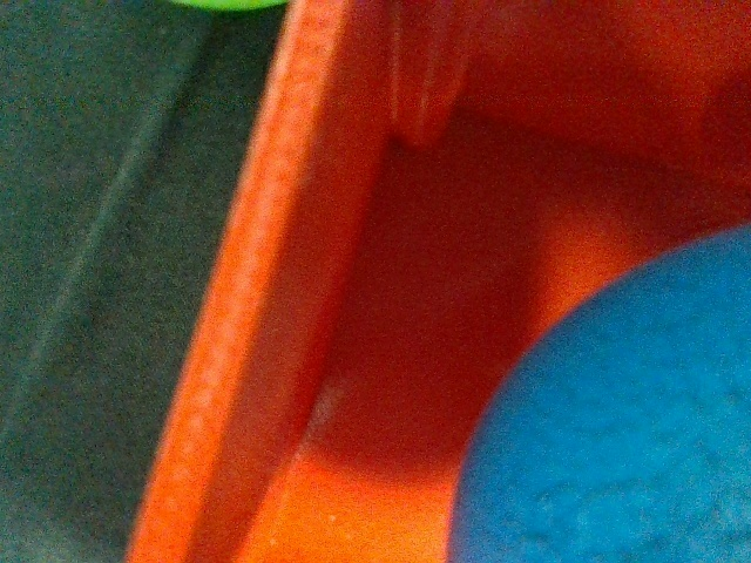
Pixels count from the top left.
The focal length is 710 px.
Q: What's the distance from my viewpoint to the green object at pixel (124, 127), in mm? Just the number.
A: 125
